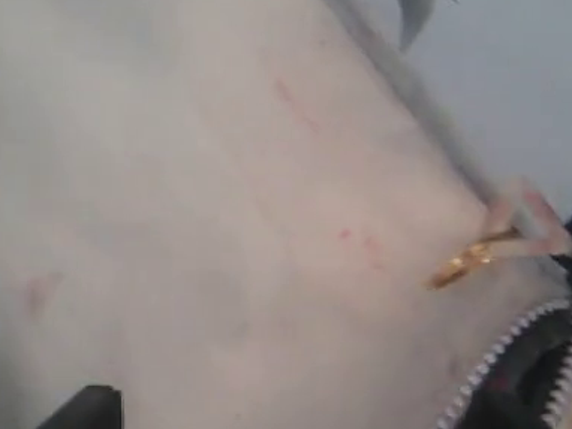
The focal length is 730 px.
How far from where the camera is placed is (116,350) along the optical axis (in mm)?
285

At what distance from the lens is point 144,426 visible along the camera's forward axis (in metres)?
0.273

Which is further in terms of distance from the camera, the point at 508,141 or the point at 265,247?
the point at 508,141

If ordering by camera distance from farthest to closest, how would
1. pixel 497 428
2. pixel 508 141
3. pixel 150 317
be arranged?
1. pixel 508 141
2. pixel 150 317
3. pixel 497 428

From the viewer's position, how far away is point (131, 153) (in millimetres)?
317

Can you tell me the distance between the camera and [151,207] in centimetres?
31.0

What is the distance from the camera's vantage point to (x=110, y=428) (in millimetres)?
104

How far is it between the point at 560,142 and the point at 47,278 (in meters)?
0.324

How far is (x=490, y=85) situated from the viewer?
1.558 ft

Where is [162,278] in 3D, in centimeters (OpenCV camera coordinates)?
(-5.0, 2.6, 29.9)

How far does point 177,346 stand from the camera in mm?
289

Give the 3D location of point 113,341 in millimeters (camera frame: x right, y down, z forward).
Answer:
(-67, 50, 286)

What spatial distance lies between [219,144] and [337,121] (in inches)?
2.16

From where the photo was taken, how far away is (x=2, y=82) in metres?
0.316

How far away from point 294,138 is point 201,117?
0.137ft

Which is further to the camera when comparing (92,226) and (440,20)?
(440,20)

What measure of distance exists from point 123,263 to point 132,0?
0.404 feet

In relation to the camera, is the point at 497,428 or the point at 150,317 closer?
the point at 497,428

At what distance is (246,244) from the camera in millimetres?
309

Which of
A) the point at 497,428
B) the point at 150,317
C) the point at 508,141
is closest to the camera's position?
the point at 497,428

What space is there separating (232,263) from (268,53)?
0.335 feet

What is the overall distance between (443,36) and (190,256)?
0.267m

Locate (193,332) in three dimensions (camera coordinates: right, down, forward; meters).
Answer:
(-0.037, 0.047, 0.292)
